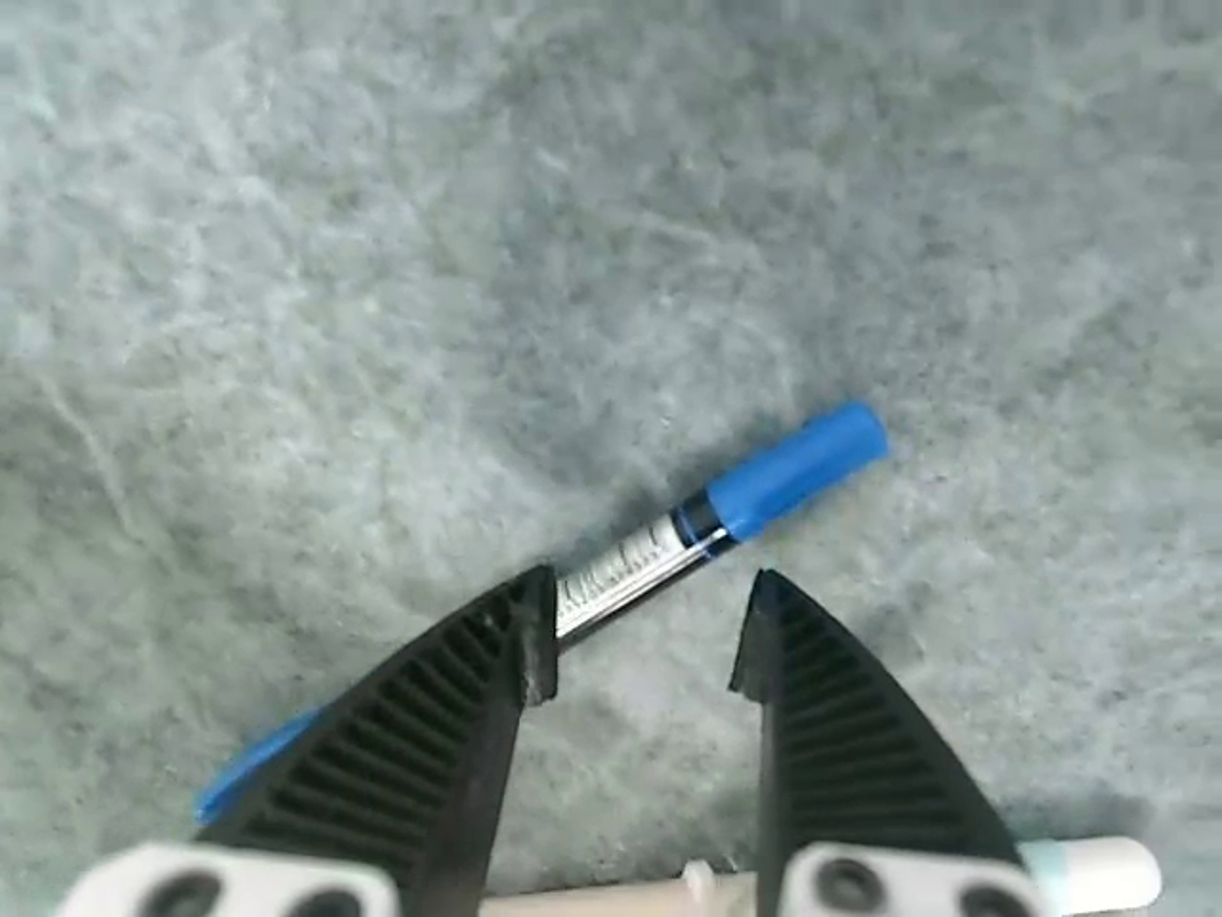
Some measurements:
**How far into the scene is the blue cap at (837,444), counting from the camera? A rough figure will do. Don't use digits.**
Twelve centimetres

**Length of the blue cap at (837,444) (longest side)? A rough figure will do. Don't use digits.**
Three centimetres

